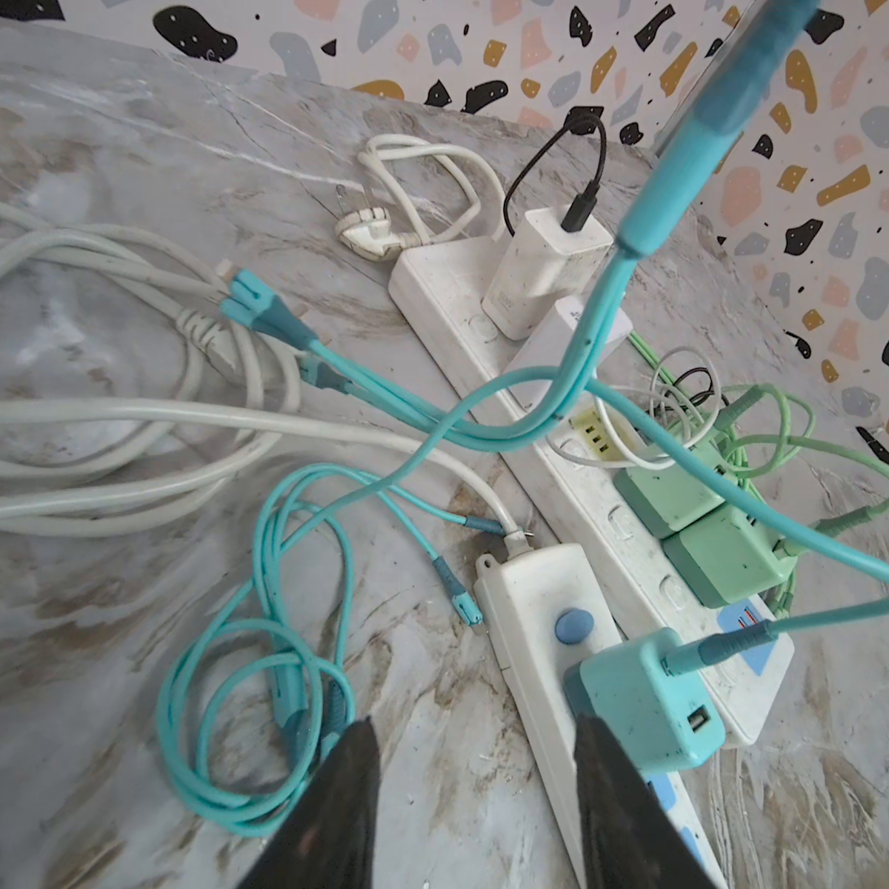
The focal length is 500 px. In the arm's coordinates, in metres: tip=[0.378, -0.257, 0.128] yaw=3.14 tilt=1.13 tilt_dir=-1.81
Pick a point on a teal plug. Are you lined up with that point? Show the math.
Teal plug: at (654, 705)
Where the gripper would land if lowered straight down: (339, 784)
Error right in the picture ≈ 0.090 m
Error up in the picture ≈ 0.021 m
Picture right, in the arm's axes = (cos(yaw), sin(yaw)) = (cos(3.14), sin(3.14)) = (-1.000, 0.002)
Picture up, in the arm's axes = (-sin(yaw), cos(yaw)) = (-0.002, -1.000)
Move = error right * picture right + error up * picture up = 0.090 * (-1.000, 0.002) + 0.021 * (-0.002, -1.000) = (-0.090, -0.021) m
Goal = tip + move = (0.378, -0.257) + (-0.090, -0.021) = (0.288, -0.278) m
Distance to move = sqrt((-0.090)^2 + (-0.021)^2) = 0.092 m
Lined up (within 0.02 m)? 0.092 >= 0.02, so no
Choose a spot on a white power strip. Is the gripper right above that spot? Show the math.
White power strip: at (441, 275)
Where the gripper would land if lowered straight down: (339, 784)
Error right in the picture ≈ 0.012 m
Error up in the picture ≈ 0.229 m
Picture right, in the arm's axes = (cos(yaw), sin(yaw)) = (cos(3.14), sin(3.14)) = (-1.000, 0.002)
Picture up, in the arm's axes = (-sin(yaw), cos(yaw)) = (-0.002, -1.000)
Move = error right * picture right + error up * picture up = 0.012 * (-1.000, 0.002) + 0.229 * (-0.002, -1.000) = (-0.012, -0.229) m
Goal = tip + move = (0.378, -0.257) + (-0.012, -0.229) = (0.366, -0.486) m
Distance to move = sqrt((-0.012)^2 + (-0.229)^2) = 0.229 m
Lined up (within 0.02 m)? 0.229 >= 0.02, so no
